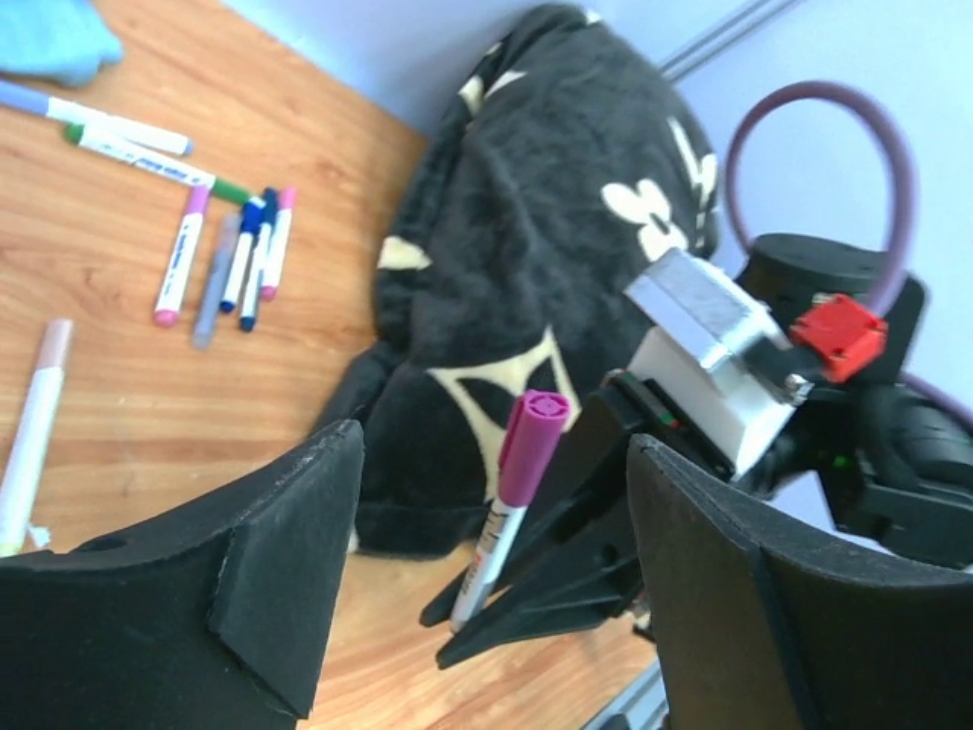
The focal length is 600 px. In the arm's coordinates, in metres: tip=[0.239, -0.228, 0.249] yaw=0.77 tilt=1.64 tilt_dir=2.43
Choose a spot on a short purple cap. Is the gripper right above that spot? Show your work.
Short purple cap: at (538, 417)
Where the gripper would land: (58, 653)
Error right in the picture ≈ 0.003 m
Error up in the picture ≈ 0.005 m
Picture right, in the arm's axes = (cos(yaw), sin(yaw)) = (cos(0.77), sin(0.77)) = (0.718, 0.696)
Picture up, in the arm's axes = (-sin(yaw), cos(yaw)) = (-0.696, 0.718)
Move = error right · picture right + error up · picture up = 0.003 · (0.718, 0.696) + 0.005 · (-0.696, 0.718) = (-0.001, 0.006) m
Goal = tip + move = (0.239, -0.228) + (-0.001, 0.006) = (0.238, -0.222) m
Length of the move = √((-0.001)² + 0.006²) = 0.006 m
Lined up (within 0.02 m)? 0.006 < 0.02, so yes
